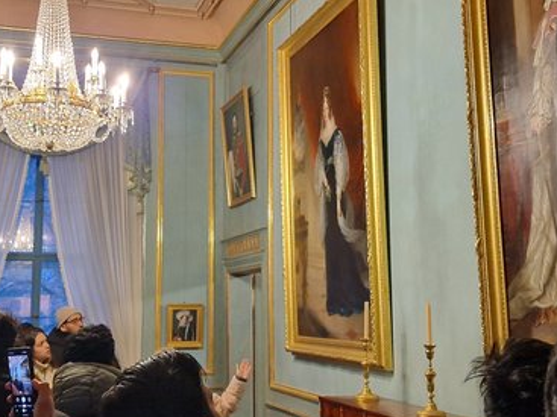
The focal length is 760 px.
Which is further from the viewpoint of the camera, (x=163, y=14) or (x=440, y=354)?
(x=163, y=14)

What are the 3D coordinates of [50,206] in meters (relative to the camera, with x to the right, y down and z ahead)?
(-2.79, -0.02, 9.13)

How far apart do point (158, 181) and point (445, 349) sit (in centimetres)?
552

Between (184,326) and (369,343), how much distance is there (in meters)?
4.31

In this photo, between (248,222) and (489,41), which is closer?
(489,41)

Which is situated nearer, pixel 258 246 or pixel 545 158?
pixel 545 158

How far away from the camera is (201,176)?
9.53 meters

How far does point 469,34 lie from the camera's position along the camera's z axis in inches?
166

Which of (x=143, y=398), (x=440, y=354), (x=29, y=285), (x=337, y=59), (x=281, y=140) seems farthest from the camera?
(x=29, y=285)

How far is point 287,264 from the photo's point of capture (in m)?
6.81

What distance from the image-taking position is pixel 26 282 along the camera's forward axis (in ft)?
30.1

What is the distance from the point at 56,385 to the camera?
362 centimetres

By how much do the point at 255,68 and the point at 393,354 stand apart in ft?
14.1

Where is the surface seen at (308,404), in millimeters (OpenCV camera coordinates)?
(256, 1683, 6605)

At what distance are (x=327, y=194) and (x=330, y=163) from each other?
25 cm

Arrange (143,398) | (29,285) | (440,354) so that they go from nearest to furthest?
1. (143,398)
2. (440,354)
3. (29,285)

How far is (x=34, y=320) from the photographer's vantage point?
360 inches

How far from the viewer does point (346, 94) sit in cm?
581

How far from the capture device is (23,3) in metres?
8.92

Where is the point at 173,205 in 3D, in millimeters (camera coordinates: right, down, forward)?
(-1304, -38, 9370)

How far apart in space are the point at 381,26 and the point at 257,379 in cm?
423

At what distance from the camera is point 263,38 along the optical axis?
818cm

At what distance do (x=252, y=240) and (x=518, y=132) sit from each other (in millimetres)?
4535
